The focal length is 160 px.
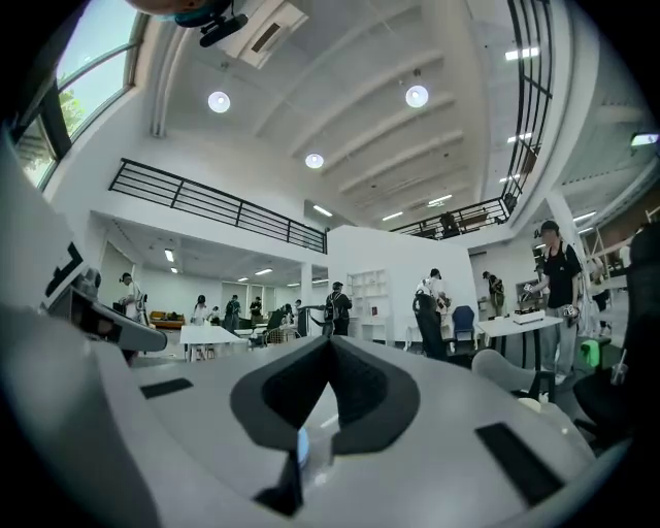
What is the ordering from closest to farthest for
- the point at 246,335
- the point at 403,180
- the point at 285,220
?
the point at 246,335, the point at 285,220, the point at 403,180

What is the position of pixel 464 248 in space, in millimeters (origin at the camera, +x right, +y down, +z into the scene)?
(2919, -245, 2705)

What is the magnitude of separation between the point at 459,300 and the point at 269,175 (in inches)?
235.73

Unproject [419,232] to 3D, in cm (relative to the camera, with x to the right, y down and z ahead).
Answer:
(316.4, -94.7, 496.0)

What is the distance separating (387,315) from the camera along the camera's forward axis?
3.52 m

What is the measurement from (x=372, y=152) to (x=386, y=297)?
16.199 feet

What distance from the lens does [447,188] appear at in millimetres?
5660

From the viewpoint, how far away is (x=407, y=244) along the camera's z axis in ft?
11.62

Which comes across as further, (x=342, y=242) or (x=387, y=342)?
(x=342, y=242)

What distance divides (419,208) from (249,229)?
301.24 inches

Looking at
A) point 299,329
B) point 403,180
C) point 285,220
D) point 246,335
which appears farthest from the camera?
point 403,180

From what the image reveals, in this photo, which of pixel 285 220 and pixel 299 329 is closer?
pixel 299 329

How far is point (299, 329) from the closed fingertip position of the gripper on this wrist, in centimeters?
389.2

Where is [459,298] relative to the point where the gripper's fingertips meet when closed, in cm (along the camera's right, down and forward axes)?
(271.7, 76.6, 250.3)

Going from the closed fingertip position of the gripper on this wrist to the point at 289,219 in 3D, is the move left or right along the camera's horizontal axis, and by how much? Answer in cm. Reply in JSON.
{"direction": "left", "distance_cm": 120.6}

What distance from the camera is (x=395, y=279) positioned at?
3586 mm

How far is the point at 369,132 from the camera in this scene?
4.05m

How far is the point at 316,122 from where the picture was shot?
3734 mm

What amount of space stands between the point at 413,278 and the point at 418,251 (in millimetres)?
672

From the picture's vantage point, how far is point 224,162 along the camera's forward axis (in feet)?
10.85

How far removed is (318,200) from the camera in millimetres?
5689

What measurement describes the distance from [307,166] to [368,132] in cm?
257.5

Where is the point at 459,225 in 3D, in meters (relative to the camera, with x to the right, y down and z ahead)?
(4.162, -1.091, 4.029)

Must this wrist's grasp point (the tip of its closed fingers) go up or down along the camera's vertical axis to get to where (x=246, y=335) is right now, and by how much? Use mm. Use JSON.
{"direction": "down", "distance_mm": 1536}

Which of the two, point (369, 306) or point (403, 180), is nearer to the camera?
point (369, 306)

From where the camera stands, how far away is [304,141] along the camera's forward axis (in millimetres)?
4251

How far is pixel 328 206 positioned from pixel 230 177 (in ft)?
12.09
